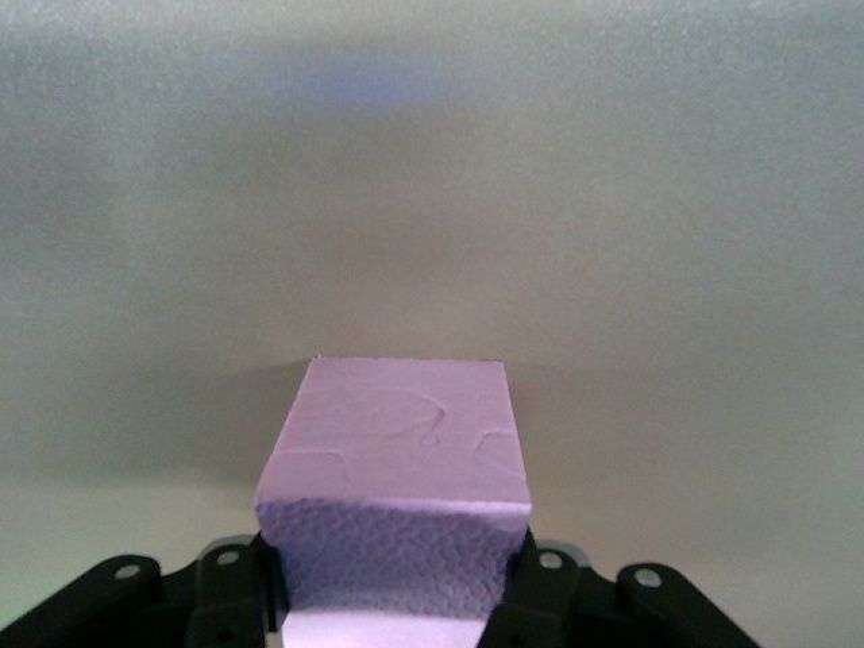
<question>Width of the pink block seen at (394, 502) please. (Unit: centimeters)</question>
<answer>6 centimeters</answer>
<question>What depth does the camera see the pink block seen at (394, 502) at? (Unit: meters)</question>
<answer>0.11 meters</answer>
